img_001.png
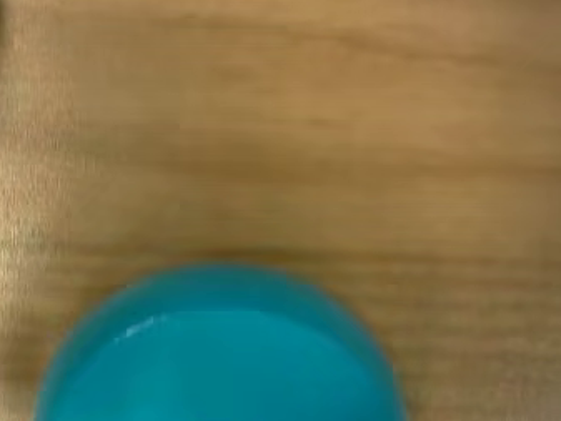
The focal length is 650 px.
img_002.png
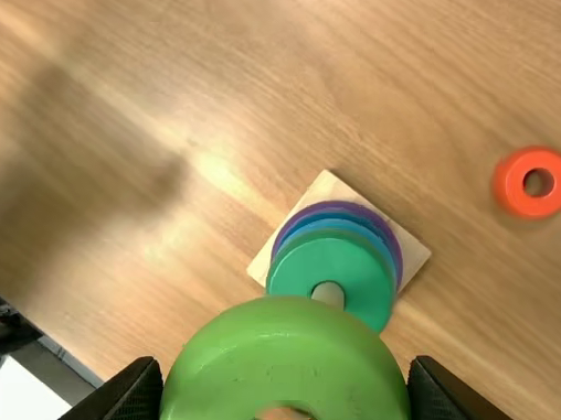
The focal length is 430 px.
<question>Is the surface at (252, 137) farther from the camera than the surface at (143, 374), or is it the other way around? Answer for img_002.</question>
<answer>the surface at (252, 137)</answer>
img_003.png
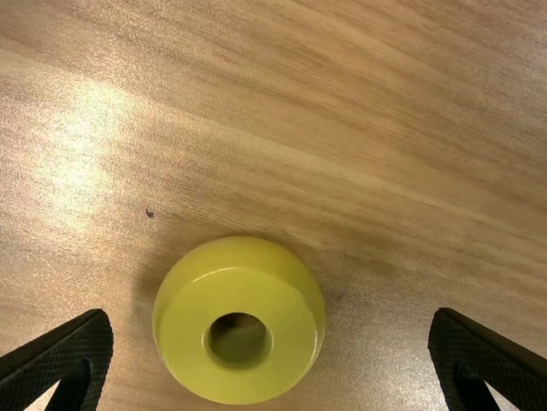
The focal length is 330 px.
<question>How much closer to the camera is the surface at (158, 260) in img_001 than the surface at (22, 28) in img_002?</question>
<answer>0.195 m</answer>
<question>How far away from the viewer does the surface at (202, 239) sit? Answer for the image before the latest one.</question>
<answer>approximately 0.298 m</answer>
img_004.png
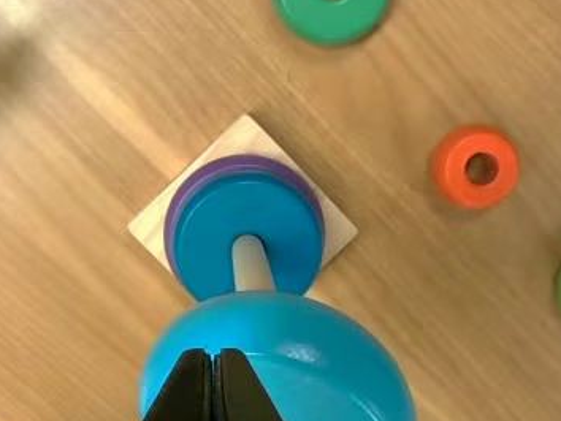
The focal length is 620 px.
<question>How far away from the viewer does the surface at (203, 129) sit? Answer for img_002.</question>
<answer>approximately 0.293 m</answer>
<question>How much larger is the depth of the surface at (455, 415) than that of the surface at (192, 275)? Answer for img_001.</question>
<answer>approximately 0.024 m</answer>
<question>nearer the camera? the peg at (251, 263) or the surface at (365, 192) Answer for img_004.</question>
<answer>the peg at (251, 263)</answer>
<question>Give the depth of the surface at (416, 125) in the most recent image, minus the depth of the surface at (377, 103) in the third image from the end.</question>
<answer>0.057 m</answer>
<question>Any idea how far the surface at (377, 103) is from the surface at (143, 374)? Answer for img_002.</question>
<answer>approximately 0.234 m</answer>
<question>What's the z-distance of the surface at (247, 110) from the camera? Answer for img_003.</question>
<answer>approximately 0.093 m</answer>
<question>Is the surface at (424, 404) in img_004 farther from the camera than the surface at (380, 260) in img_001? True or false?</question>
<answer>true</answer>
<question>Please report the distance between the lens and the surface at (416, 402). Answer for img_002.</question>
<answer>approximately 0.087 m</answer>
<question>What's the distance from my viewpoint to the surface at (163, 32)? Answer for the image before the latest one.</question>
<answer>approximately 0.087 m</answer>
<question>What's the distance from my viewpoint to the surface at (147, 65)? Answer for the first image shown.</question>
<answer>approximately 0.108 m</answer>
